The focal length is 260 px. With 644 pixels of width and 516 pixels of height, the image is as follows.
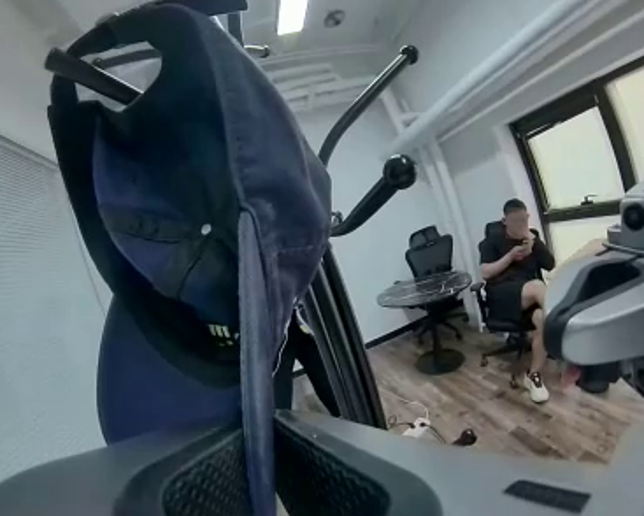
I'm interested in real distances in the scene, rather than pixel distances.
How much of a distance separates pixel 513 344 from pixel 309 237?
251.4 centimetres

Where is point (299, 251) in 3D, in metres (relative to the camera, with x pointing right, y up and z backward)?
(-0.010, 0.003, -0.113)

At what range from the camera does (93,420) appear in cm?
78.5

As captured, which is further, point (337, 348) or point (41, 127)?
point (41, 127)

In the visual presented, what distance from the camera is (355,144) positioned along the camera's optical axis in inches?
111.60

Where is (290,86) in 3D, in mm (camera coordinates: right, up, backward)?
(-251, 1682, -2378)

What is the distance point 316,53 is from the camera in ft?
7.661

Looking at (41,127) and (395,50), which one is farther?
(395,50)

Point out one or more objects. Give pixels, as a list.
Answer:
- cap [193, 218]

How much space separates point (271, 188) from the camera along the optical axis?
106mm

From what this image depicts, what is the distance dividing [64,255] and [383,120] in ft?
10.563

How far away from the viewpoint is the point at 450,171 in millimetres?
2849

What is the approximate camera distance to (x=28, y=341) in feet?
1.977

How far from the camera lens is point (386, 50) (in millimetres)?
2631

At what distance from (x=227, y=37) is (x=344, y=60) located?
3253 millimetres

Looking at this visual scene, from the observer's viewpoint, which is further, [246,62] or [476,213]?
[476,213]

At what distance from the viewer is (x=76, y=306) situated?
3.198ft

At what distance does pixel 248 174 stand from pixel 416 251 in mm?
2585
